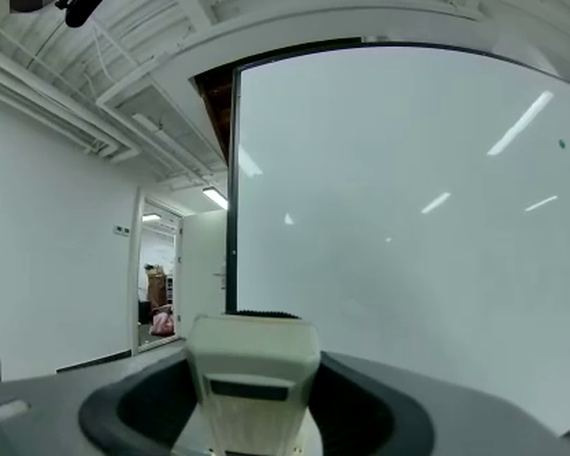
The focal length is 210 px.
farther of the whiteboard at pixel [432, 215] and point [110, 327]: point [110, 327]
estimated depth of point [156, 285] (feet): 12.8
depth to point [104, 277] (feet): 5.2
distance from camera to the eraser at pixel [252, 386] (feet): 0.2
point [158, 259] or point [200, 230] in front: point [200, 230]
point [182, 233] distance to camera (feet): 10.0
